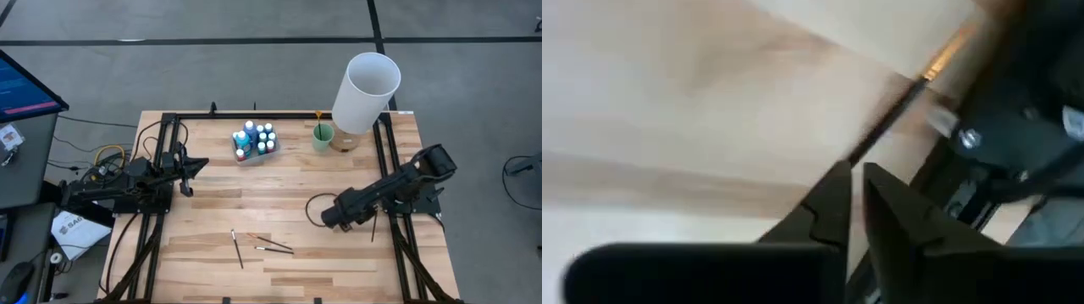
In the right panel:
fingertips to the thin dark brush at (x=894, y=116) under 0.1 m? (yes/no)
yes
